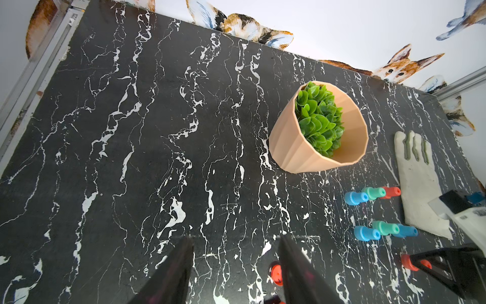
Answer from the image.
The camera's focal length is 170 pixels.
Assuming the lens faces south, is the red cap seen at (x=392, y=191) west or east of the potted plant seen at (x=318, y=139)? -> west
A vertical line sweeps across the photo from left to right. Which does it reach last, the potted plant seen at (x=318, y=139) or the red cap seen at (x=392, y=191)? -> the red cap
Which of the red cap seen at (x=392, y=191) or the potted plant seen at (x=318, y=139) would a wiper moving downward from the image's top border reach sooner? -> the potted plant
